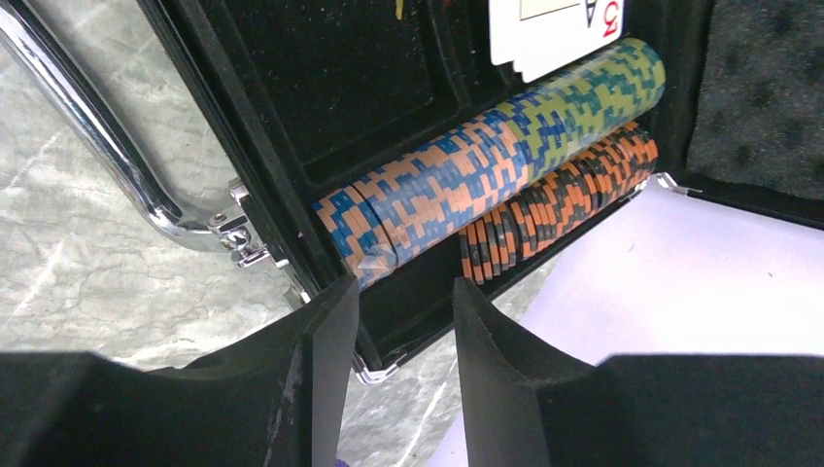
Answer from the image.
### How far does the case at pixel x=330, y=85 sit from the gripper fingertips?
7.9 cm

